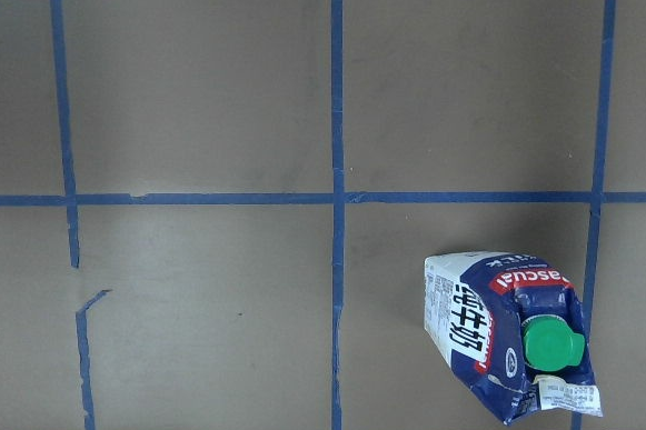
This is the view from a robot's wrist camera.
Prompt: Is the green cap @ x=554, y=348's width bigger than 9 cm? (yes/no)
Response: no

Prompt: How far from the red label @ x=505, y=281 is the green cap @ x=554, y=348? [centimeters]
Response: 4.9

